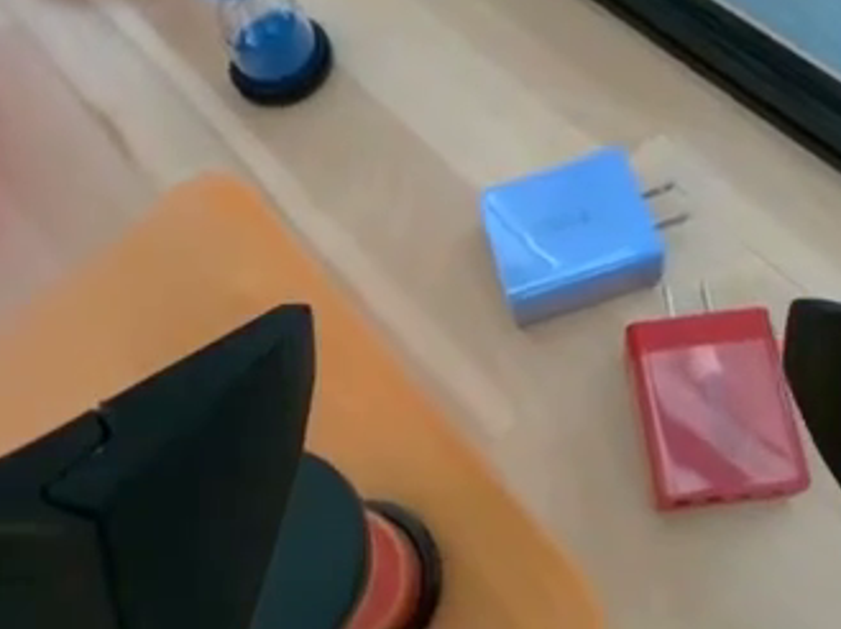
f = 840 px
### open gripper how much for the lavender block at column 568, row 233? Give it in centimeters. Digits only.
5.6

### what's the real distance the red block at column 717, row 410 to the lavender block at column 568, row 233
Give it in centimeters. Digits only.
7.4

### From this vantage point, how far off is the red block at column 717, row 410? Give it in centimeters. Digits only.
25.1

